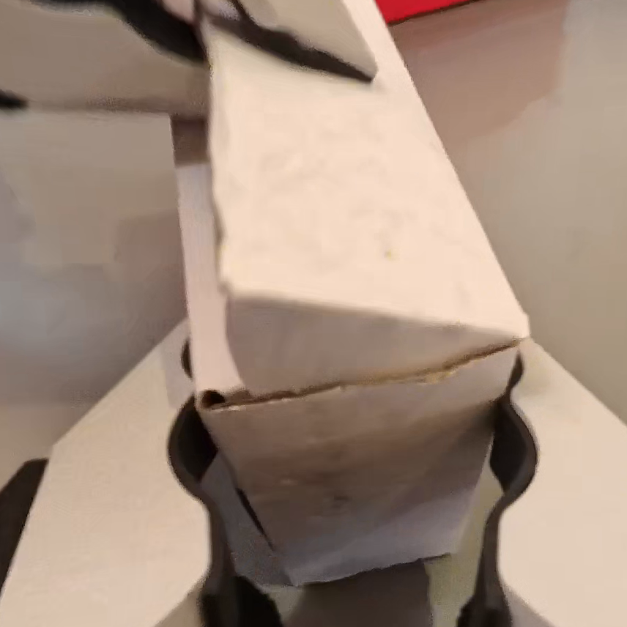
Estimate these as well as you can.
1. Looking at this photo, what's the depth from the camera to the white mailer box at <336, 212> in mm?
98
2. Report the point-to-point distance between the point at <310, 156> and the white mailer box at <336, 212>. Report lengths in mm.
14
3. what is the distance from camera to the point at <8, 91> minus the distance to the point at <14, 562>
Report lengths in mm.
47
